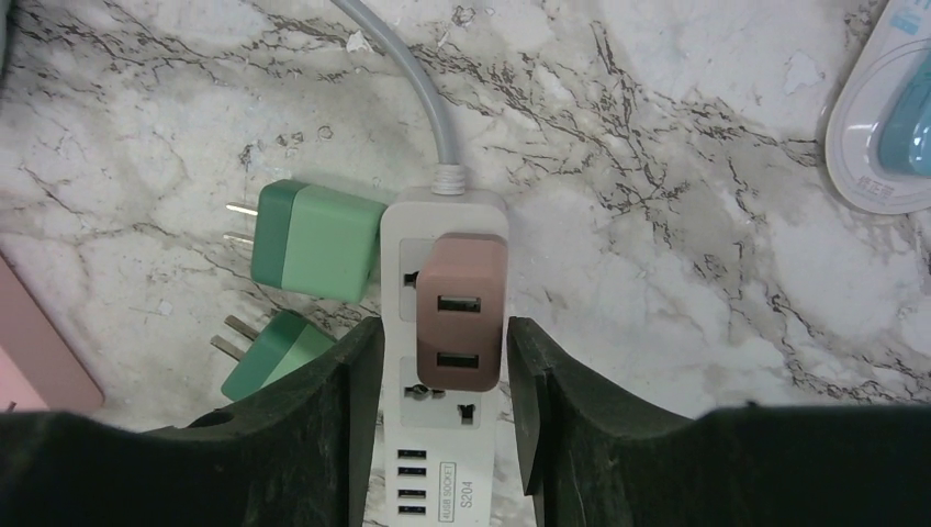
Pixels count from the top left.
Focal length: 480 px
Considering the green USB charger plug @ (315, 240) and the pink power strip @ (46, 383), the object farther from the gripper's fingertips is the pink power strip.
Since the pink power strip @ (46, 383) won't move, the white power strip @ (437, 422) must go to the left in the image to meet it.
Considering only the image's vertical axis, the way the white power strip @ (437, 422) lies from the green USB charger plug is down.
